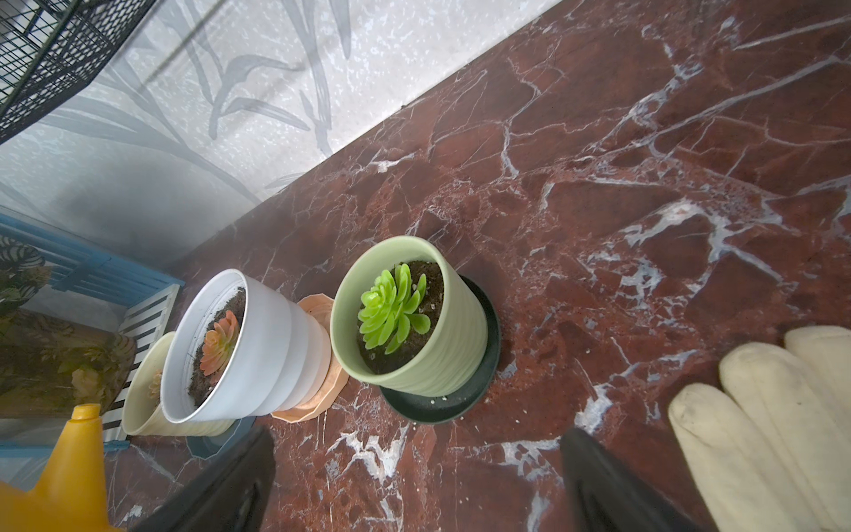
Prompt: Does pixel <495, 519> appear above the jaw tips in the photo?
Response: no

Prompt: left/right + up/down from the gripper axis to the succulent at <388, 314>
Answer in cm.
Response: left by 2.1 cm / down by 3.8 cm

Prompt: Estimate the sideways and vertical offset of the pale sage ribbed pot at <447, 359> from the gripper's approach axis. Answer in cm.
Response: right by 2.0 cm / down by 5.4 cm

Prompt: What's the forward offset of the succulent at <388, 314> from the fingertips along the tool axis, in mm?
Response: 118 mm

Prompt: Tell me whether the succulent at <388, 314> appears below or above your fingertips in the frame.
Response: above

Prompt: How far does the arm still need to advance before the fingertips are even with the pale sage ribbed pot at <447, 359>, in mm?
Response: 93 mm

